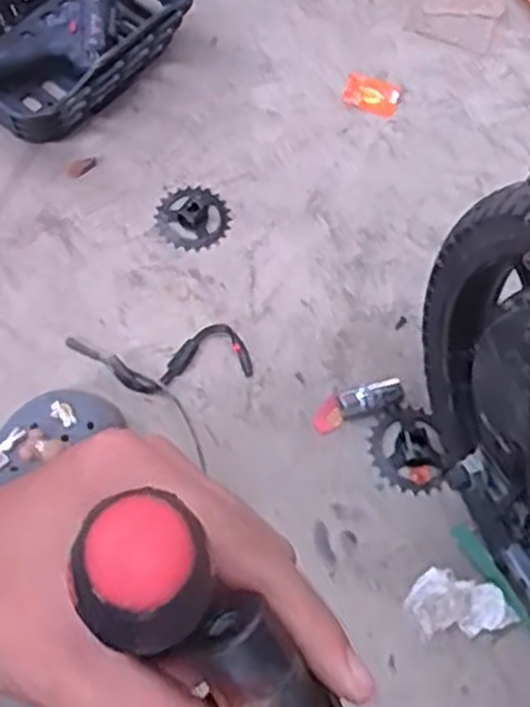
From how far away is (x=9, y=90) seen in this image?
994 millimetres

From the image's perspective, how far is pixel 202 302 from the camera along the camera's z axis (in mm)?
928

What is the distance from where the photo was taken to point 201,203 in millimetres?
970

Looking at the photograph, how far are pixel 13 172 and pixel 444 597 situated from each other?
66.2 cm

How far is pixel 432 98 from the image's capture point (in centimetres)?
109.0

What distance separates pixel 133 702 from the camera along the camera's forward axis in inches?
8.58

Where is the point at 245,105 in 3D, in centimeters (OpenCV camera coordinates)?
(-2.5, -32.9, 104.7)

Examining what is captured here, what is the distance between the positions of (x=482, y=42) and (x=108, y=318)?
2.246ft

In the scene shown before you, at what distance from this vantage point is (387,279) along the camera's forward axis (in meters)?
0.97

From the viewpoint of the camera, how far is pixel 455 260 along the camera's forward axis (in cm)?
72.0

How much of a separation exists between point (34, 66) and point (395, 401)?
0.60 m

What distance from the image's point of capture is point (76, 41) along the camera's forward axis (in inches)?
38.65

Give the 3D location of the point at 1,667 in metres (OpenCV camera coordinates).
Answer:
(-0.070, 0.082, 0.228)

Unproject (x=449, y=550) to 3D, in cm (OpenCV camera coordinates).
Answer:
(17.3, 18.1, 83.9)

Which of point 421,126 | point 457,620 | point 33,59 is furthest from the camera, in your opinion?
point 421,126

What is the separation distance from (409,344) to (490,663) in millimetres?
311

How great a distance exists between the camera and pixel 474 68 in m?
1.12

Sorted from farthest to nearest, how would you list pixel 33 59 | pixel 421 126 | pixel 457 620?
pixel 421 126 → pixel 33 59 → pixel 457 620

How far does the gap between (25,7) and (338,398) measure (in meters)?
0.67

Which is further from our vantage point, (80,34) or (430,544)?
(80,34)

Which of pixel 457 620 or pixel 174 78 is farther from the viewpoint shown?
pixel 174 78

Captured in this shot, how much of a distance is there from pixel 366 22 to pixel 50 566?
1079 millimetres
